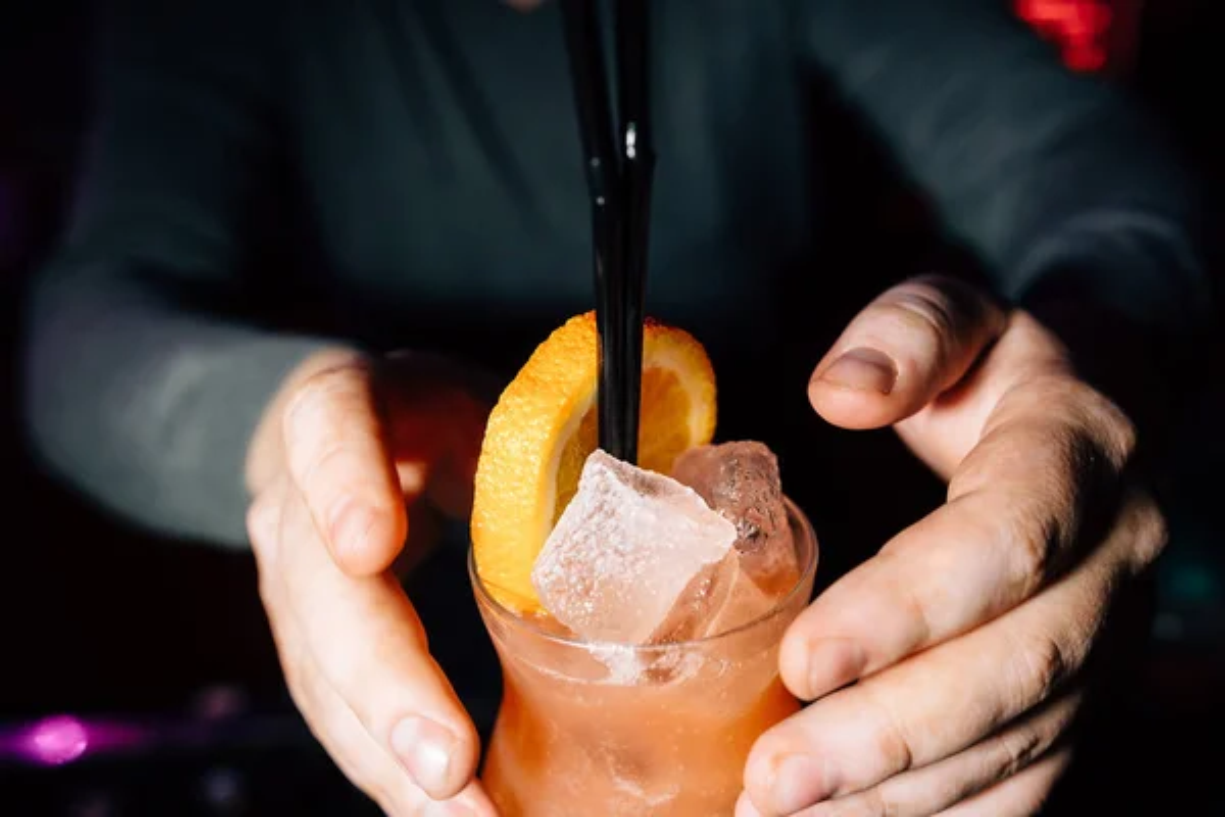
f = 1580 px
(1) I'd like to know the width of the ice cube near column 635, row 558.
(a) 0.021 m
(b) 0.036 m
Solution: b
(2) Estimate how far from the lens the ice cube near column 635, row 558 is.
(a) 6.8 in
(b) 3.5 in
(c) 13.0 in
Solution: c
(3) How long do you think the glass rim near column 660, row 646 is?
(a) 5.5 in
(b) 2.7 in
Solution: b
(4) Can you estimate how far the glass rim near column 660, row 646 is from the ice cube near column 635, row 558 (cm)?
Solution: 2.0 cm.
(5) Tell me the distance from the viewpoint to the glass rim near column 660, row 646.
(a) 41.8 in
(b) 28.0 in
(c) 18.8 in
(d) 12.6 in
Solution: d
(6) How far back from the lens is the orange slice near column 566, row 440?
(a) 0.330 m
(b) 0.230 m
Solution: a
